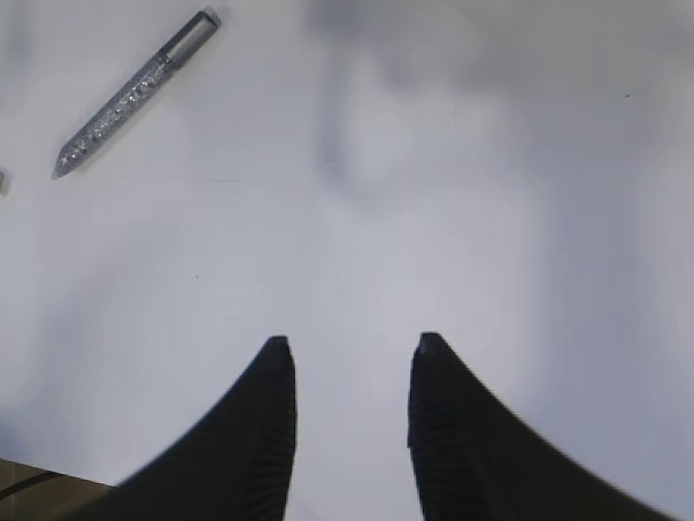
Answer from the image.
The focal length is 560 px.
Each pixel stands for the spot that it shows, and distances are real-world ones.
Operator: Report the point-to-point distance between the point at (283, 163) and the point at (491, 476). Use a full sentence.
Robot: Between the point at (283, 163) and the point at (491, 476), the distance is 10.3 inches.
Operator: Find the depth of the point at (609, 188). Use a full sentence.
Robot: The photo places the point at (609, 188) at a depth of 11.2 inches.
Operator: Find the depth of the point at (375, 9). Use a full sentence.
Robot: Seen from the camera, the point at (375, 9) lies at a depth of 11.3 inches.
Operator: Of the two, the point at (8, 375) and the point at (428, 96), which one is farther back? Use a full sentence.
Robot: From the camera's viewpoint, the farther of the point at (8, 375) and the point at (428, 96) is the point at (8, 375).
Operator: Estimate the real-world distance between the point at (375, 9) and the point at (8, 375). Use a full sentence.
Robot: The point at (375, 9) and the point at (8, 375) are 12.8 inches apart.
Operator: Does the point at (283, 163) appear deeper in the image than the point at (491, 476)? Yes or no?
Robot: yes
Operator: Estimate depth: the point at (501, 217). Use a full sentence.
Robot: Measured from the camera, the point at (501, 217) is 11.7 inches away.
